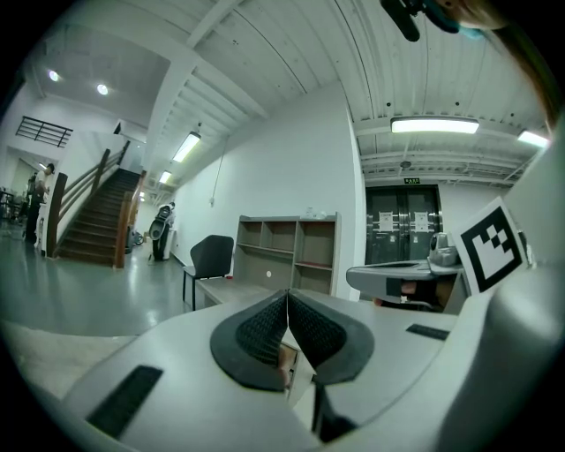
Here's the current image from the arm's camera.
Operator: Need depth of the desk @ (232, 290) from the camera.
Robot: Roughly 0.87 m
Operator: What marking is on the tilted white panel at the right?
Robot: It has a black square marker with a blocky white pattern inside.
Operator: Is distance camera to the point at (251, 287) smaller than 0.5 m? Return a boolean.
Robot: False
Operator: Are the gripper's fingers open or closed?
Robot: The gripper looks closed, with its two fingertips meeting.
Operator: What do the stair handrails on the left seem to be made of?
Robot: Brown wood
